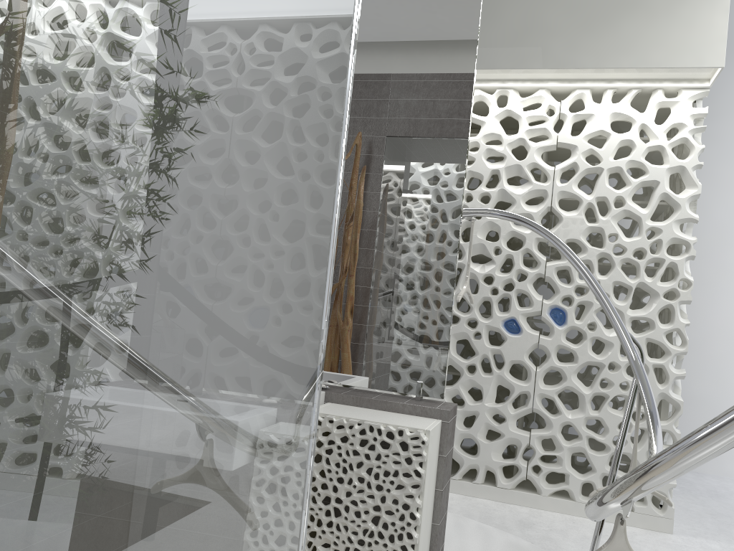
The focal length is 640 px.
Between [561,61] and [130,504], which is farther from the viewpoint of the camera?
[561,61]

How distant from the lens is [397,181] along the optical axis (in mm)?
2750

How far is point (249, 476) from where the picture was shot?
84 centimetres

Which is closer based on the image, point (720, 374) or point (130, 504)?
point (130, 504)

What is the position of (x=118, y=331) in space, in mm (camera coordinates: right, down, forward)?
(-220, 50, 563)

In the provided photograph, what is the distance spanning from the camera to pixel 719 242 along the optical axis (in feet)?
21.1

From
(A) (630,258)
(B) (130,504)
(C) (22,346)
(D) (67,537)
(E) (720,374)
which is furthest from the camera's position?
(E) (720,374)

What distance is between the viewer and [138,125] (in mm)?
565

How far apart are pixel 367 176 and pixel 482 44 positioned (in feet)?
7.53

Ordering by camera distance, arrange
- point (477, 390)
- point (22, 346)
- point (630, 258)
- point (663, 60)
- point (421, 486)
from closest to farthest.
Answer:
point (22, 346) → point (421, 486) → point (663, 60) → point (630, 258) → point (477, 390)

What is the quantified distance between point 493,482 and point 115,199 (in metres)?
4.76

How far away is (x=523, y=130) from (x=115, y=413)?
4.65 meters

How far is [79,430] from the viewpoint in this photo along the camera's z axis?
1.73ft

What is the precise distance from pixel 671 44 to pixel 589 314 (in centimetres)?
190

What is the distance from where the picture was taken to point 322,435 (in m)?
2.39

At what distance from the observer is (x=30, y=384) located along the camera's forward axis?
47 cm

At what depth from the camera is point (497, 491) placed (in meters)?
4.72

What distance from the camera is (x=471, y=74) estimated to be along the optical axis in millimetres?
2687

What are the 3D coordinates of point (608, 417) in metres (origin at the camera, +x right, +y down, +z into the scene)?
(1.72, 1.01, 4.53)

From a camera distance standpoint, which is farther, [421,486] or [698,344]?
[698,344]

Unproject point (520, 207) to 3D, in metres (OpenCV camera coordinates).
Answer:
(1.16, -0.51, 4.80)

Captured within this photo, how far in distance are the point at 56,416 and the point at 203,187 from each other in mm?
278

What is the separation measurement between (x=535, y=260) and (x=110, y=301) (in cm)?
473
